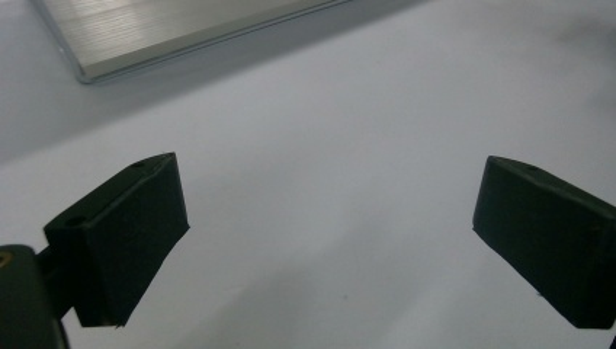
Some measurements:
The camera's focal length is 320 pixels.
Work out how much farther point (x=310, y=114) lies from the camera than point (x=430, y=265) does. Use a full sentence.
Relative to point (x=430, y=265), point (x=310, y=114) is further back by 61 millimeters.
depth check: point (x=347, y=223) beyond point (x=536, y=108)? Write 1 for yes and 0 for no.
0
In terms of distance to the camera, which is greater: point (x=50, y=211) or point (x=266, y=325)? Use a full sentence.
When point (x=50, y=211) and point (x=266, y=325) are compared by camera distance, the farther is point (x=50, y=211).
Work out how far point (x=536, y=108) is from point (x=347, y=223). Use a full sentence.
The estimated distance from point (x=347, y=223) to point (x=536, y=108) is 189 millimeters.
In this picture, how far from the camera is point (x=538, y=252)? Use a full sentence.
The depth of point (x=538, y=252) is 76 millimeters.
